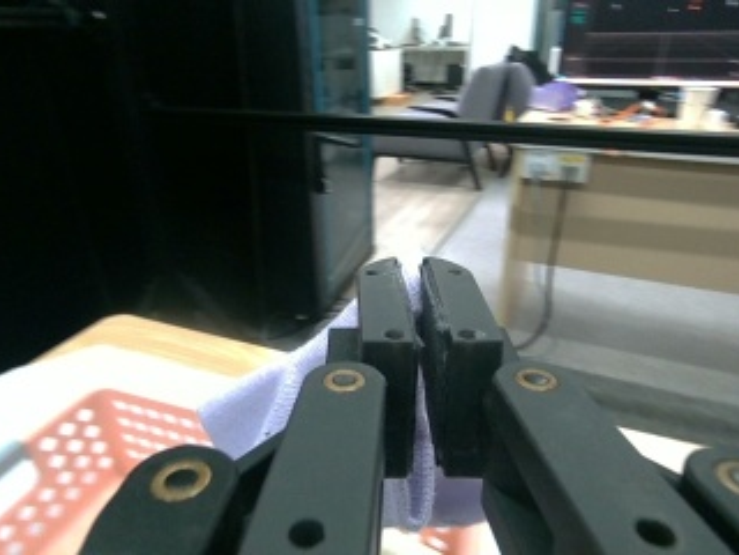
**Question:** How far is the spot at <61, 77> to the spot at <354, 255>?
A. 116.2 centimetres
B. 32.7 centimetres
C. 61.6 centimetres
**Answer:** A.

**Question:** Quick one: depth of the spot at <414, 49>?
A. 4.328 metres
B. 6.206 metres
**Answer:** A.

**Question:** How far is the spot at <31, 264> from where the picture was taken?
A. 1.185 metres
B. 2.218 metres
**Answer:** A.

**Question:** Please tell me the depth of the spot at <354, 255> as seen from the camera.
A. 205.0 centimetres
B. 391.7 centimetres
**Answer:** A.

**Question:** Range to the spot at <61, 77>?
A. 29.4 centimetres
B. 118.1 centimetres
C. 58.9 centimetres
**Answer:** B.

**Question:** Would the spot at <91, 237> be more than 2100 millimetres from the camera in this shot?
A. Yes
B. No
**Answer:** B.

